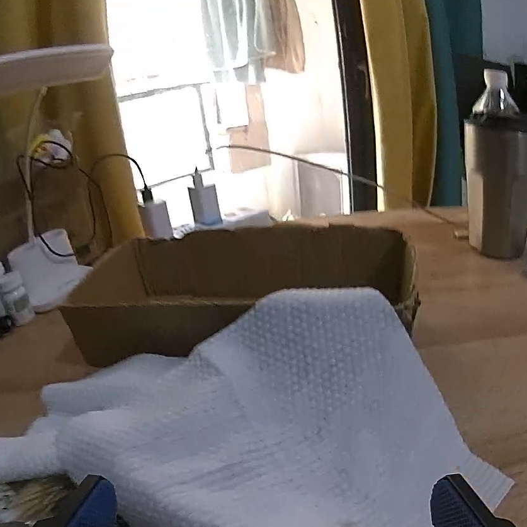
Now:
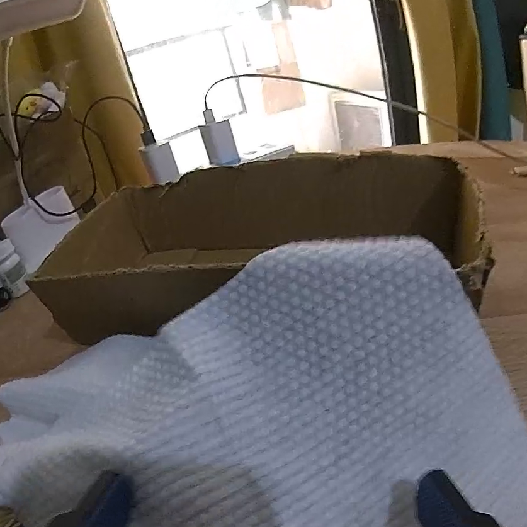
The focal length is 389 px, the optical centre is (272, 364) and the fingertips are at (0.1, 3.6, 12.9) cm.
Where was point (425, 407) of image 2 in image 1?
[377, 397]
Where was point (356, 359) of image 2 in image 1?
[330, 364]
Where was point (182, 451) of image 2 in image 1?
[213, 419]
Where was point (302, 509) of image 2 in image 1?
[297, 459]
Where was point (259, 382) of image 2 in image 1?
[264, 380]
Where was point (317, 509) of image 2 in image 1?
[307, 460]
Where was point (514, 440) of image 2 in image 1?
[442, 425]
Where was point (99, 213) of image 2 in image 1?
[114, 256]
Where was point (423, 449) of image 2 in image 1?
[377, 427]
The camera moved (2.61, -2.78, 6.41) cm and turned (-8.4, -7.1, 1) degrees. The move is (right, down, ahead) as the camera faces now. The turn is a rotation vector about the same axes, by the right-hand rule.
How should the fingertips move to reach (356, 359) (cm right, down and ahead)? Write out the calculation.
Match in image 1: (330, 364)
Lens distortion: small
Corrected for the turn = (330, 364) rotated by (8.4, 7.1, -1) degrees = (381, 304)
Shift in y = 304 - 359 = -55 px
Pixels from centre = 304 - 364 = -60 px
Depth = (focal length * move down - pixels from centre * move ahead) / shift = (389 * (-2.78) - (-60) * 6.41) / (-55) = (-1081.42 - (-384.6)) / (-55) = -696.82 / (-55) = 12.7 cm
Right of the camera = (x - centre x) * depth / focal length = (356 - 272) * 12.7 / 389 = 2.7 cm
Down from the camera = (y - centre y) * depth / focal length = (359 - 364) * 12.7 / 389 = -0.2 cm
From the fingertips = (right, down, depth) - fingertips = (2.7, -0.2, 12.7) - (0.1, 3.6, 12.9) = (2.6, -3.8, -0.2) cm
Between the fingers? no
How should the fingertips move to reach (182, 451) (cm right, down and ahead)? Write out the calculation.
Match in image 1: (213, 419)
Lens distortion: small
Corrected for the turn = (213, 419) rotated by (8.4, 7.1, -1) degrees = (263, 362)
Shift in y = 362 - 451 = -89 px
Pixels from centre = 362 - 364 = -2 px
Depth = (focal length * move down - pixels from centre * move ahead) / shift = (389 * (-2.78) - (-2) * 6.41) / (-89) = (-1081.42 - (-12.82)) / (-89) = -1068.6 / (-89) = 12.0 cm
Right of the camera ~ -2.9 cm
Down from the camera ~ 2.8 cm
From the fingertips = (right, down, depth) - fingertips = (-2.9, 2.8, 12.0) - (0.1, 3.6, 12.9) = (-3.0, -0.8, -0.9) cm
Between the fingers? maybe
